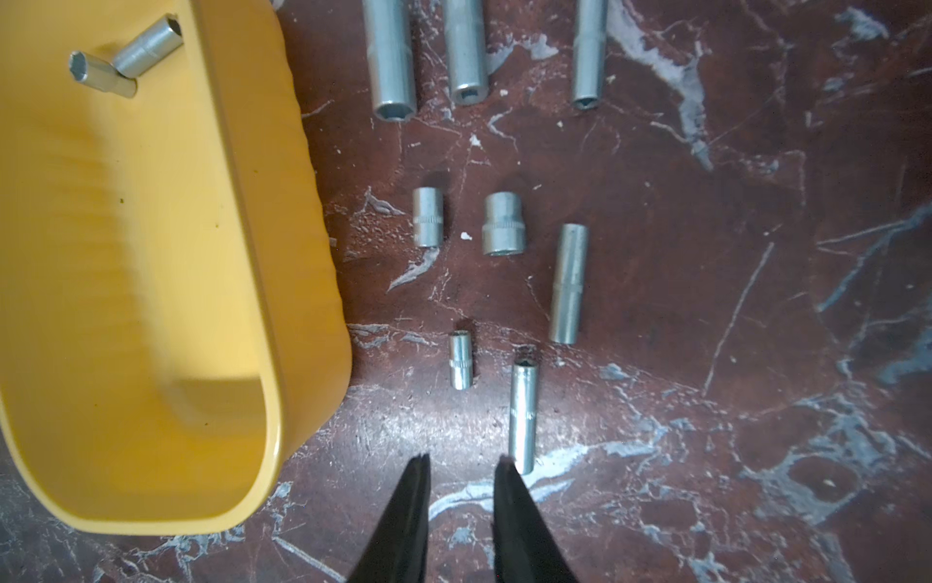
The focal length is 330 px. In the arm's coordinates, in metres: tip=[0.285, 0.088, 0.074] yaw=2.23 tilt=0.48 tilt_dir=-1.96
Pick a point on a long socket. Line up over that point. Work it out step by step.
Long socket: pixel (523, 413)
Going straight down, the gripper lands at: (494, 392)
Offset right in the picture ≈ 0.015 m
Offset up in the picture ≈ -0.004 m
Picture right, in the arm's axes = (cos(yaw), sin(yaw)) = (cos(2.23), sin(2.23)) = (-0.612, 0.790)
Picture up, in the arm's axes = (-sin(yaw), cos(yaw)) = (-0.790, -0.612)
Move = offset right × picture right + offset up × picture up = 0.015 × (-0.612, 0.790) + (-0.004) × (-0.790, -0.612) = (-0.006, 0.014) m
Goal = tip + move = (0.285, 0.088) + (-0.006, 0.014) = (0.279, 0.102) m
Length of the move = √((-0.006)² + 0.014²) = 0.015 m
Lined up already (within 0.02 m)? 0.015 < 0.02, so yes
